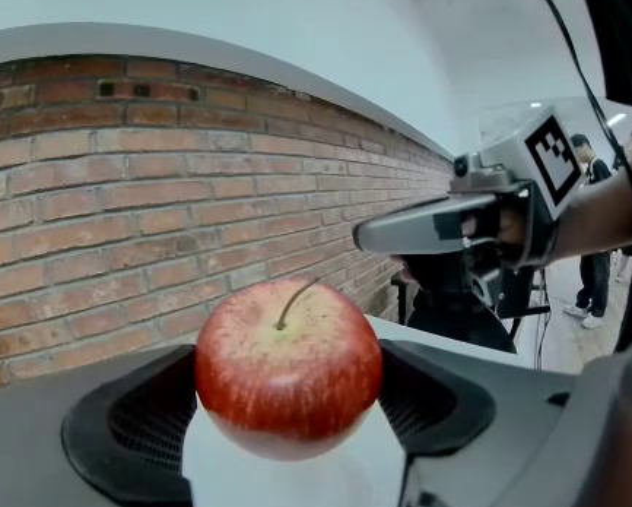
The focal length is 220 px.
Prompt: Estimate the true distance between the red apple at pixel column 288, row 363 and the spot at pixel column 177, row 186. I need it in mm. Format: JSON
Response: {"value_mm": 466}

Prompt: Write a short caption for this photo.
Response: A red apple sits between the black-padded jaws of a gripper, with a brick wall behind it.

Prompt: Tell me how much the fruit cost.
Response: I can't tell what the apple cost, since no price is visible in the photo.

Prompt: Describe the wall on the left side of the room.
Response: The lower part is reddish-brown brick, with a plain pale surface above it.

